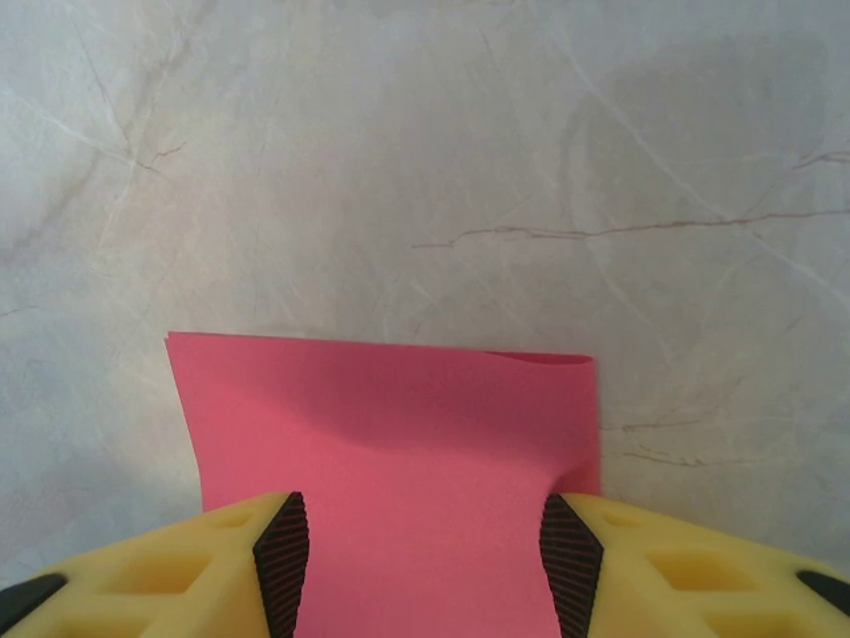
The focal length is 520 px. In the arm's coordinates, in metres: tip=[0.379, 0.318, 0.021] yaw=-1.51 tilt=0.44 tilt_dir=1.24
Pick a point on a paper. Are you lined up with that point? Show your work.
Paper: at (400, 425)
Going straight down, the gripper lands at: (443, 492)
Gap right in the picture ≈ -0.009 m
Gap up in the picture ≈ 0.013 m
Picture right, in the arm's axes = (cos(yaw), sin(yaw)) = (cos(-1.51), sin(-1.51)) = (0.061, -0.998)
Picture up, in the arm's axes = (-sin(yaw), cos(yaw)) = (0.998, 0.061)
Move = gap right × picture right + gap up × picture up = -0.009 × (0.061, -0.998) + 0.013 × (0.998, 0.061) = (0.012, 0.010) m
New position = tip + move = (0.379, 0.318) + (0.012, 0.010) = (0.391, 0.328) m
Length of the move = √(0.012² + 0.010²) = 0.016 m
Lined up (within 0.02 m)? 0.016 < 0.02, so yes
